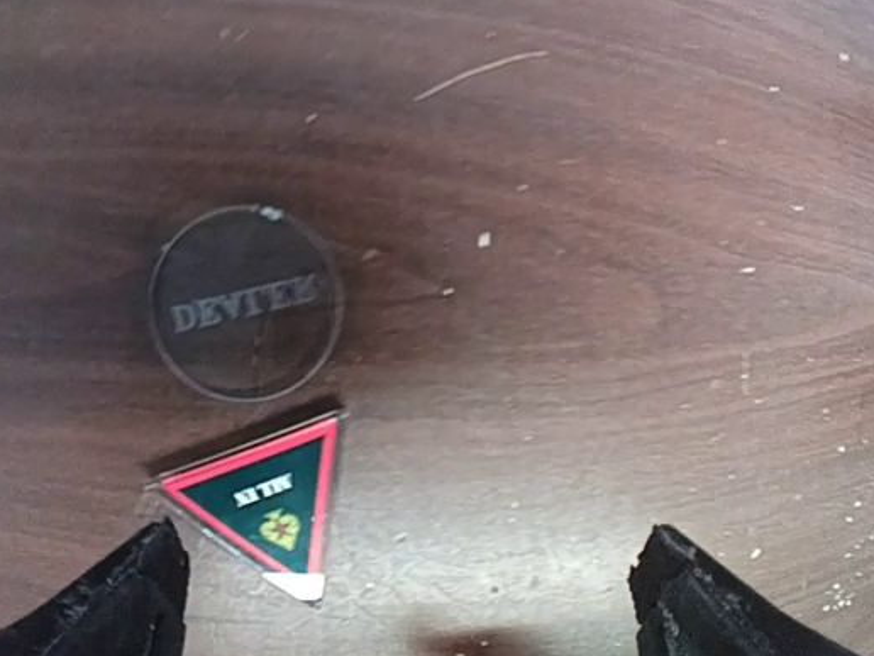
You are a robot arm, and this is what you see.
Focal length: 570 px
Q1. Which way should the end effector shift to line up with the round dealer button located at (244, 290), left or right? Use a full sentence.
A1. To grasp the round dealer button located at (244, 290), the jaws have to slide left.

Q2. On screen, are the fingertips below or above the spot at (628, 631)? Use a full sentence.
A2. In the picture, the fingertips are above the spot at (628, 631).

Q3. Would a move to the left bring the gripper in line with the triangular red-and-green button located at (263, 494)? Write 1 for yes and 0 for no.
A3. 1

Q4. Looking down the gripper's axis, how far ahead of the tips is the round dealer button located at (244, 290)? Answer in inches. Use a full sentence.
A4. For the fingertips to be even with the round dealer button located at (244, 290), the arm must advance 3.7 inches.

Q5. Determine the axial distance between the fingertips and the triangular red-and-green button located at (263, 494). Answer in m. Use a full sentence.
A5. Along the tool axis, the triangular red-and-green button located at (263, 494) sits beyond the tool tip by 0.062 metres.

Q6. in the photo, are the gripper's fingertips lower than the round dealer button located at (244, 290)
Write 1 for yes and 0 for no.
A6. 1.

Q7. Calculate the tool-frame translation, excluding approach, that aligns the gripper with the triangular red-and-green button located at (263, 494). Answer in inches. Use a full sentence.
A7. The in-plane displacement from the gripper axis to the triangular red-and-green button located at (263, 494) amounts to 1.9 inches to the left and 2.0 inches down.

